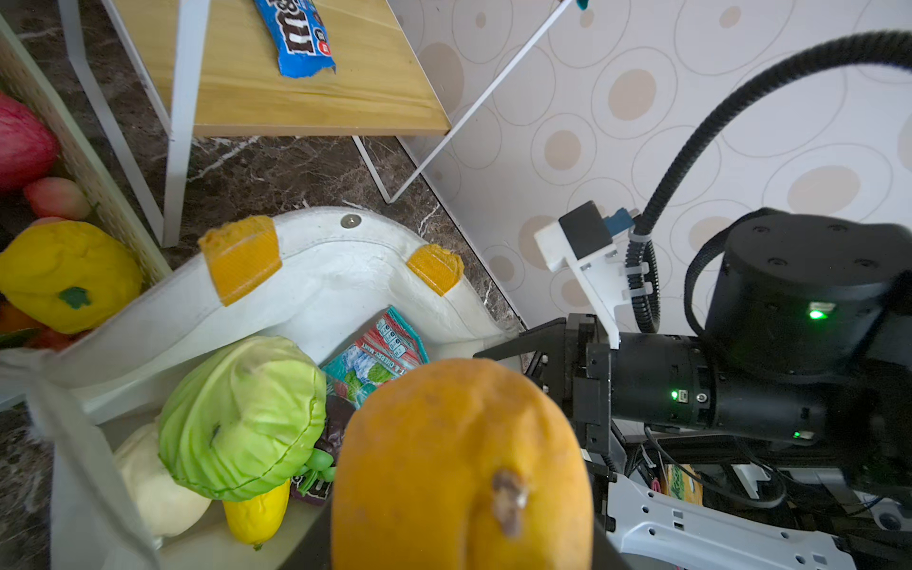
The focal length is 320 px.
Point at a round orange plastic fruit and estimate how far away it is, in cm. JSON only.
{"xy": [505, 478], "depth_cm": 5.3}
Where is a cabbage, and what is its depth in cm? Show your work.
Position in the image: (245, 410)
Endpoints: (201, 364), (288, 478)
Size in pixels = sqrt((288 - 201)**2 + (478 - 364)**2) = 143 px
Actual size ~ 8.7 cm
Depth = focal length * actual size / size in pixels = 320 * 8.7 / 143 = 19.5 cm
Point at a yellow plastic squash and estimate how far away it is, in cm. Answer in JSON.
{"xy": [254, 517], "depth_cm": 23.4}
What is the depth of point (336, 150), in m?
0.488
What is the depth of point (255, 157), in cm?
40.2
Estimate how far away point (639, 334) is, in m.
0.212
